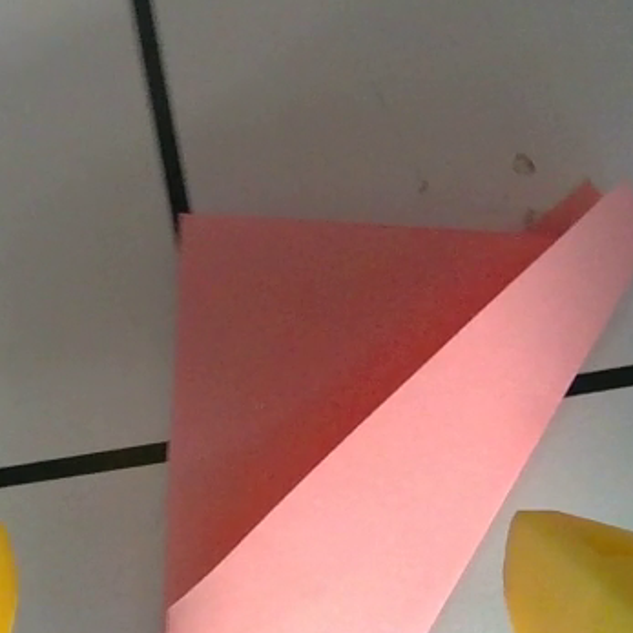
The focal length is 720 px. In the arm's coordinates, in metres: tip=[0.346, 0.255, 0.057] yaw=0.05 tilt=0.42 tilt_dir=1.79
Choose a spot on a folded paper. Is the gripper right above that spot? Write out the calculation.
Folded paper: pixel (387, 449)
Where the gripper would land: (269, 479)
Error right in the image ≈ 0.020 m
Error up in the image ≈ 0.004 m
Image right, in the arm's axes = (cos(yaw), sin(yaw)) = (cos(0.05), sin(0.05)) = (0.999, 0.050)
Image up, in the arm's axes = (-sin(yaw), cos(yaw)) = (-0.050, 0.999)
Move = error right × image right + error up × image up = 0.020 × (0.999, 0.050) + 0.004 × (-0.050, 0.999) = (0.020, 0.005) m
New position = tip + move = (0.346, 0.255) + (0.020, 0.005) = (0.366, 0.260) m
Distance to move = √(0.020² + 0.005²) = 0.021 m
Lined up (within 0.02 m)? 0.021 ≥ 0.02, so no
